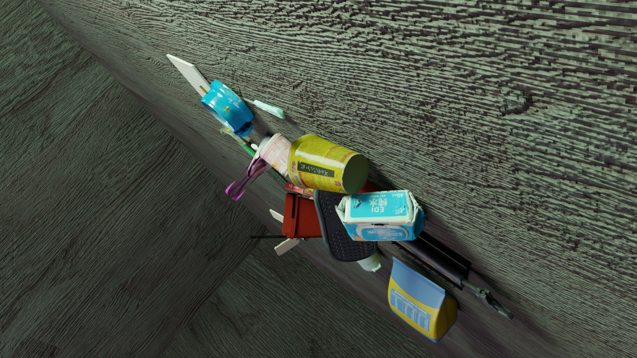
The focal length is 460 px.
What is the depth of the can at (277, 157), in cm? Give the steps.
Opposite edges: (259, 152), (287, 175)
Real span ≈ 8.0 cm
Span in pixels = sqrt((287 - 259)^2 + (175 - 152)^2) = 36 px
Distance from the camera = focal length * real span / span in pixels = 460 * 8.0 / 36 = 102.2 cm
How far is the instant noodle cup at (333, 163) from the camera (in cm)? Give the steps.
Opposite edges: (288, 163), (368, 163)
Real span ≈ 13.6 cm
Span in pixels = 368 - 288 = 80 px
Distance from the camera = focal length * real span / span in pixels = 460 * 13.6 / 80 = 78.2 cm
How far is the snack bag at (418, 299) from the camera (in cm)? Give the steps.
Opposite edges: (389, 279), (453, 324)
Real span ≈ 19.5 cm
Span in pixels = sqrt((453 - 389)^2 + (324 - 279)^2) = 78 px
Distance from the camera = focal length * real span / span in pixels = 460 * 19.5 / 78 = 115.0 cm
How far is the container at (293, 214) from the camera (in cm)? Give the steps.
Opposite edges: (252, 235), (321, 236)
Real span ≈ 18.3 cm
Span in pixels = sqrt((321 - 252)^2 + (236 - 235)^2) = 69 px
Distance from the camera = focal length * real span / span in pixels = 460 * 18.3 / 69 = 122.0 cm
